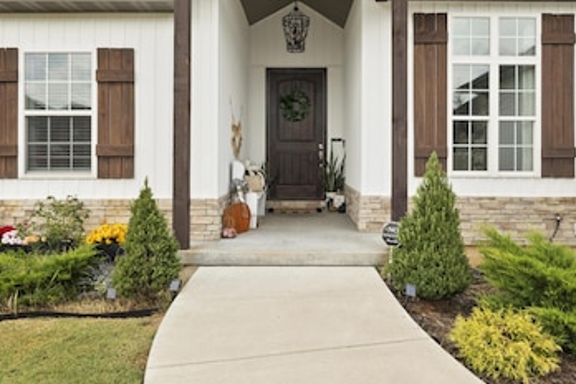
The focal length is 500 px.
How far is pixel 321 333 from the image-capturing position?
3489mm

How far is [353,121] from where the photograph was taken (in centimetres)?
703

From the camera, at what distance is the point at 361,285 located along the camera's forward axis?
4568mm

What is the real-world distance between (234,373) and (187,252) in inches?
98.2

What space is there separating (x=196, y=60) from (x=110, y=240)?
227cm

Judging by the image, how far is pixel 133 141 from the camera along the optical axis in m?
6.14

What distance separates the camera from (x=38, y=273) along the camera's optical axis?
4456mm

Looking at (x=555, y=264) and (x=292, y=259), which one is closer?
(x=555, y=264)

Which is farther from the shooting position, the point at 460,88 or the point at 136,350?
the point at 460,88

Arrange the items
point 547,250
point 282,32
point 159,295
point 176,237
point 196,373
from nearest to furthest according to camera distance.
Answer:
point 196,373, point 547,250, point 159,295, point 176,237, point 282,32

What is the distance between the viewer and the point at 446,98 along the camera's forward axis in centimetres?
607

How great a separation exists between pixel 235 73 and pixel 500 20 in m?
3.64

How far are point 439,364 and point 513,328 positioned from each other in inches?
21.2

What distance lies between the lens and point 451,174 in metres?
6.14

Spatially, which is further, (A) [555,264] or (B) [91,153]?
(B) [91,153]

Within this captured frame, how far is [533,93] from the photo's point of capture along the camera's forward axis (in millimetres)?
6035

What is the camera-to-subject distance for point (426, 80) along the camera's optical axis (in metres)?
6.07

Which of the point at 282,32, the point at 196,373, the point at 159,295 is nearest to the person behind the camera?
the point at 196,373

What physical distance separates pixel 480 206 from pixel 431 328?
9.57 feet

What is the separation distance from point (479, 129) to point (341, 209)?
2.98 m

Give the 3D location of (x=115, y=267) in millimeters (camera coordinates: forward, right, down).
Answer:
(4780, -1615, 696)

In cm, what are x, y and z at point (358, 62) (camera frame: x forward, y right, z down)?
(652, 94, -174)

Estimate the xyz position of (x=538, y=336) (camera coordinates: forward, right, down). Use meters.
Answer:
(3.00, 1.51, 0.87)
